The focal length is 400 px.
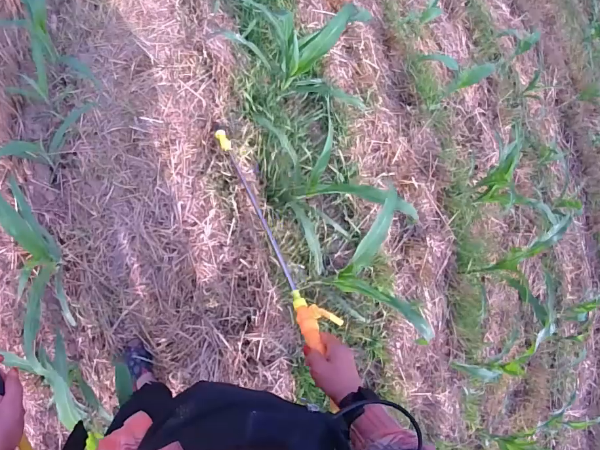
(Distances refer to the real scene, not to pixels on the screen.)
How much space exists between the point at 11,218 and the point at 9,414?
540 mm

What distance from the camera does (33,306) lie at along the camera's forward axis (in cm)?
71.8

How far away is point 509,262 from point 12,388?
1448mm

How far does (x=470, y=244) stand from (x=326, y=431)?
4.545 feet

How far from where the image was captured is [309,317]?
61.3cm

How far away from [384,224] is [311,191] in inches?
10.06

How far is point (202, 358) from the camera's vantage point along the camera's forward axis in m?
1.084

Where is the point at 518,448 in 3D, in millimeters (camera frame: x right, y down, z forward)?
(897, 760, 1202)

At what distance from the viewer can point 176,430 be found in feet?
1.101

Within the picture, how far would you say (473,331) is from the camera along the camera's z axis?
1464 mm

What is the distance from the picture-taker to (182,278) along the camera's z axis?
1.118 meters

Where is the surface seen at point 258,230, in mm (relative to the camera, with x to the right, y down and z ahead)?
(-123, 16, 1182)

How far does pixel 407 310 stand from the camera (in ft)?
3.142

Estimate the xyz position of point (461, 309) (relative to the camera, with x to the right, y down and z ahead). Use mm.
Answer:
(661, 303, 1496)

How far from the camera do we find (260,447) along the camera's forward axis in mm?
310

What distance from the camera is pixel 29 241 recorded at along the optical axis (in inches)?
28.80
